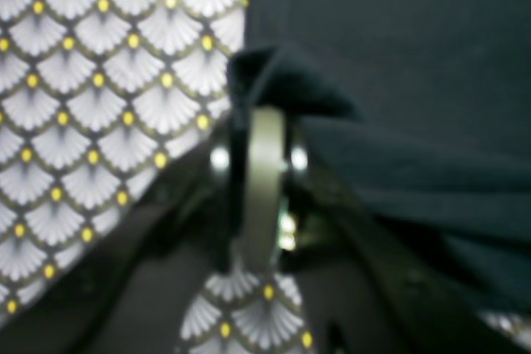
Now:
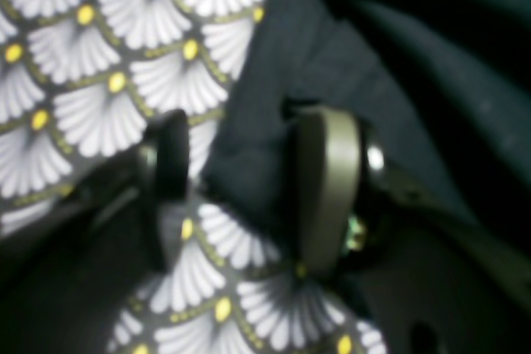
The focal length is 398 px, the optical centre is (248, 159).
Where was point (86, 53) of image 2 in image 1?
[142, 66]
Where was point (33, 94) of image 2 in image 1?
[119, 103]
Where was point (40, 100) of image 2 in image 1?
[124, 106]
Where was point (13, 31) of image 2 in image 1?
[93, 65]
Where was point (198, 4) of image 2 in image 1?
[203, 9]
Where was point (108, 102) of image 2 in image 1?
[165, 95]
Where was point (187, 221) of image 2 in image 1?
hidden
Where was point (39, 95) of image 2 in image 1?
[123, 103]
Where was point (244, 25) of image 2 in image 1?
[238, 14]
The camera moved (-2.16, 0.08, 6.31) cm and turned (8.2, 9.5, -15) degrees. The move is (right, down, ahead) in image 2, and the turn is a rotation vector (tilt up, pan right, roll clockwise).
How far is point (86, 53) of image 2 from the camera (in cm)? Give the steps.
Match in image 1: (142, 66)
Lens distortion: small
With the camera's turn undone = (142, 66) rotated by (-8.2, -9.5, 15) degrees = (94, 87)
Parallax in y = 87 - 53 = 34 px
Pixels from centre = 87 - 159 = -72 px
Depth = (focal length × move down - pixels from centre × move ahead) / parallax = (398 × 0.08 - (-72) × 6.31) / 34 = (31.84 - (-454.32)) / 34 = 486.16 / 34 = 14.3 cm
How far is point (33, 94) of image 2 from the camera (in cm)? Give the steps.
Match in image 1: (119, 103)
Lens distortion: small
With the camera's turn undone = (119, 103) rotated by (-8.2, -9.5, 15) degrees = (58, 116)
Parallax in x = 58 - 33 = 25 px
Pixels from centre = 58 - 248 = -190 px
Depth = (focal length × move right - pixels from centre × move ahead) / parallax = (398 × (-2.16) - (-190) × 6.31) / 25 = (-859.68 - (-1198.9)) / 25 = 339.22 / 25 = 13.6 cm
